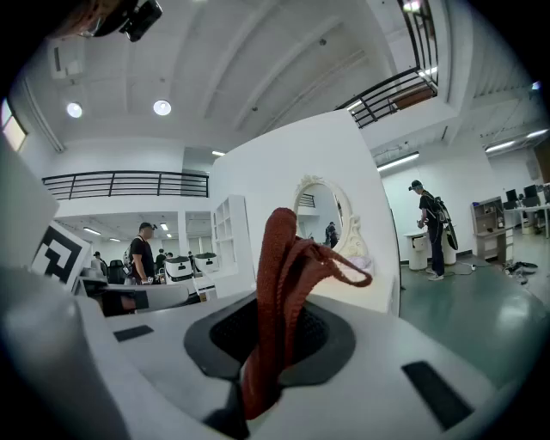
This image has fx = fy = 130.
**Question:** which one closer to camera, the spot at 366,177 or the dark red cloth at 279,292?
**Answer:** dark red cloth at 279,292

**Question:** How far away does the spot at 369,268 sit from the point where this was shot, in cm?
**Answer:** 62.3

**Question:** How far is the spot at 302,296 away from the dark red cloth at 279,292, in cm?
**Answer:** 1.5

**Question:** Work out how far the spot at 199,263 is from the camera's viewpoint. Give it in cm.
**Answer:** 251.1

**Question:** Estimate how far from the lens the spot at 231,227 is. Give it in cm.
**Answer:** 172.8

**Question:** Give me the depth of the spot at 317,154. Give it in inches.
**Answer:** 38.6

